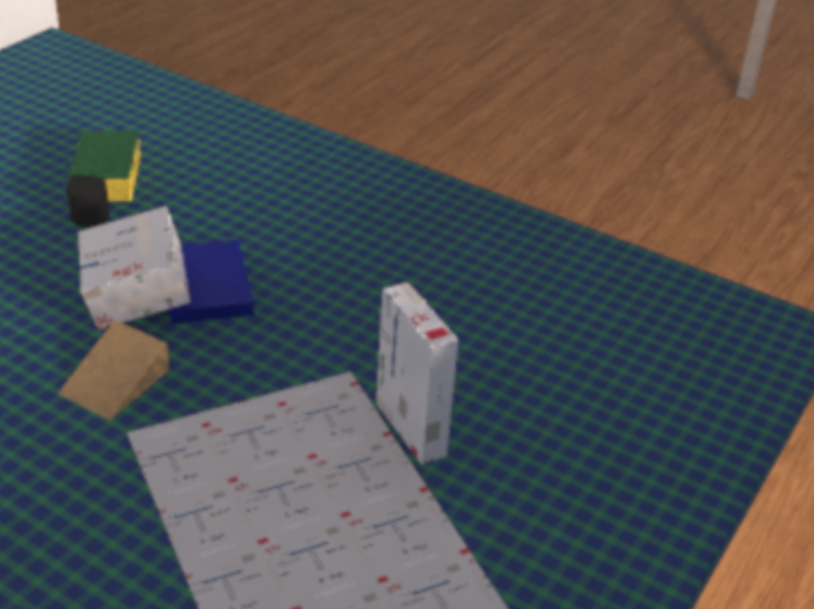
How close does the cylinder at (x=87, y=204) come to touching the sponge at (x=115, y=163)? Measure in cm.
0.8 cm
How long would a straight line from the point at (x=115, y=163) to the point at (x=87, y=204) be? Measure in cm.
8.0 cm
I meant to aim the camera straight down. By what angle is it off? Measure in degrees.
53 deg
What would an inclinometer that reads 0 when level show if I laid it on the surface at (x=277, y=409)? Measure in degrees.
0 deg
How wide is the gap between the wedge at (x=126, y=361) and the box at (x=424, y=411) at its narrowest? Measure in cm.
19.5 cm
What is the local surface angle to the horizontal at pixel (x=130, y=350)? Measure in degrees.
22 deg
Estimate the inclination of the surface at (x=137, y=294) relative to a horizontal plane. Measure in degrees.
90 deg
